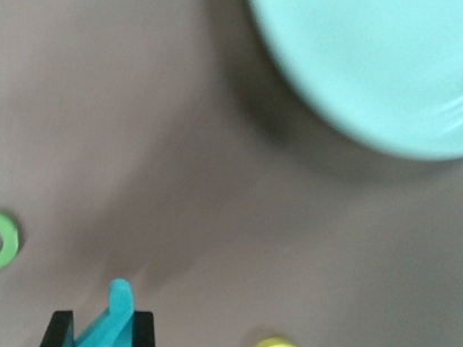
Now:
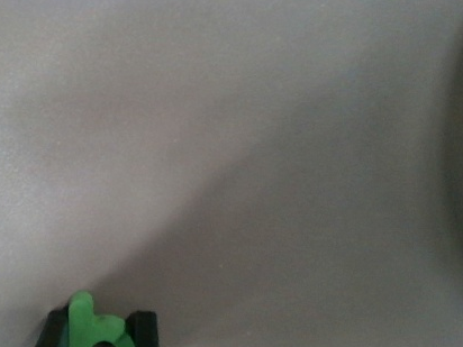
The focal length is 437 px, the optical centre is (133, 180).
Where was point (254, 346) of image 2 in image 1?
[96, 216]
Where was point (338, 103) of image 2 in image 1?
[118, 5]
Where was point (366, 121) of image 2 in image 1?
[144, 17]
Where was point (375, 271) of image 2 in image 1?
[180, 137]
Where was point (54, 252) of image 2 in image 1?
out of view
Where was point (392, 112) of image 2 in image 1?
[163, 6]
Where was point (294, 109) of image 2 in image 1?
[84, 15]
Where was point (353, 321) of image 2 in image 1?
[171, 181]
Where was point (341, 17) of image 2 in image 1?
out of view
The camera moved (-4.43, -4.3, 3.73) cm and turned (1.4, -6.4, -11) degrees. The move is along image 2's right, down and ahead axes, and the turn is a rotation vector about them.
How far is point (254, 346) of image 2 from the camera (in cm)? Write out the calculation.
Match in image 1: (96, 216)
Lens distortion: small
With the camera's turn undone = (96, 216) rotated by (-1.4, 6.4, 11) degrees = (137, 224)
Shift in y = 224 − 346 = -122 px
Pixels from centre = 224 − 180 = 44 px
Depth = (focal length × move down − pixels from centre × move ahead) ÷ shift = (437 × (-4.3) − 44 × 3.73) ÷ (-122) = (-1879.1 − 164.12) ÷ (-122) = -2043.22 ÷ (-122) = 16.7 cm
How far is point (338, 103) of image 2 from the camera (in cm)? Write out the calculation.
Match in image 1: (118, 5)
Lens distortion: small
With the camera's turn undone = (118, 5) rotated by (-1.4, 6.4, 11) degrees = (199, 21)
Shift in x = 199 − 338 = -139 px
Pixels from centre = 199 − 133 = 66 px
Depth = (focal length × move right − pixels from centre × move ahead) ÷ shift = (437 × (-4.43) − 66 × 3.73) ÷ (-139) = (-1935.91 − 246.18) ÷ (-139) = -2182.09 ÷ (-139) = 15.7 cm
